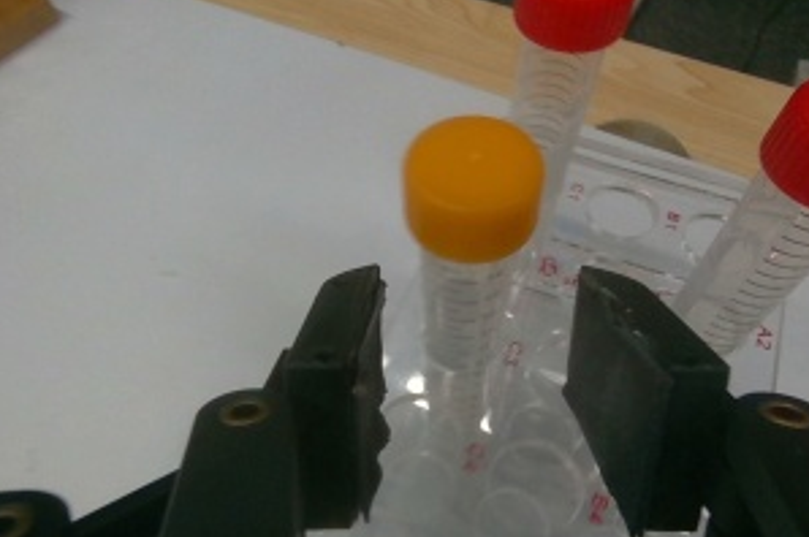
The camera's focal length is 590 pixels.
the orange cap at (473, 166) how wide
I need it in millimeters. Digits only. 19
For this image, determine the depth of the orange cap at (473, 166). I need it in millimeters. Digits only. 83
